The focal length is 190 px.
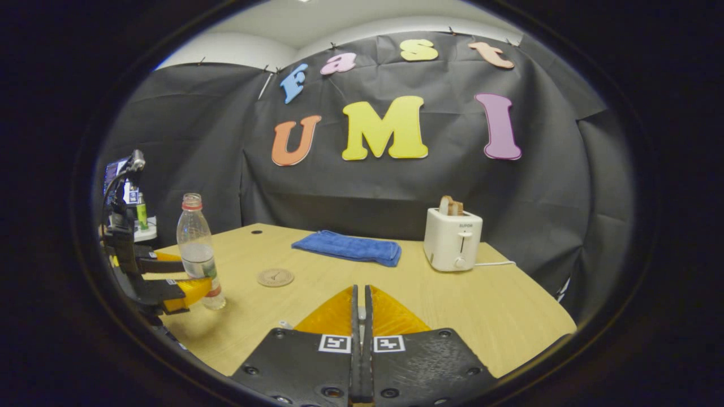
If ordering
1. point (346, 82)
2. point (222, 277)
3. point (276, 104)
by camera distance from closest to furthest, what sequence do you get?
1. point (222, 277)
2. point (346, 82)
3. point (276, 104)

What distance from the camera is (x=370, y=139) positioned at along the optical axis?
67.7cm

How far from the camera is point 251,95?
0.878 m

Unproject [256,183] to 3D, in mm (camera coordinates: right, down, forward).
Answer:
(-629, -168, 912)

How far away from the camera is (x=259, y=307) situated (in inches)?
9.47

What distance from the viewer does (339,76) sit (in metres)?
0.719

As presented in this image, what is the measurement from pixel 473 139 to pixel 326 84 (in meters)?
0.818

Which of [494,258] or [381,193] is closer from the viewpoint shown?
[494,258]

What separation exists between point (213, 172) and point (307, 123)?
25.92 inches

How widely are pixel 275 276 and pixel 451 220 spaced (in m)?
0.445

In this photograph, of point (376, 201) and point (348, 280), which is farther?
point (376, 201)

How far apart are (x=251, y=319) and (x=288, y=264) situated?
0.793 ft

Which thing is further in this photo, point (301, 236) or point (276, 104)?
point (276, 104)

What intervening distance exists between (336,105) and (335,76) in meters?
0.265

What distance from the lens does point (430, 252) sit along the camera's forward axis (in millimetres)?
469

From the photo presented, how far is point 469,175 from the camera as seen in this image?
0.538 meters

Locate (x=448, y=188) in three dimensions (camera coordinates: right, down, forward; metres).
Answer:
(0.297, -0.080, 0.579)

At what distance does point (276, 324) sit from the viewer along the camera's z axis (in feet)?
0.674

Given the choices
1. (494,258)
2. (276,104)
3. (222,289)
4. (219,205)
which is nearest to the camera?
(222,289)

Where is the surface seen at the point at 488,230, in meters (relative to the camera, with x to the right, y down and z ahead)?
(0.476, 0.096, 0.562)

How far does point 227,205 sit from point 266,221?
0.306 meters

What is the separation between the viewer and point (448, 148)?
0.554 meters

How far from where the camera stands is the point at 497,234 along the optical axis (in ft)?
1.770
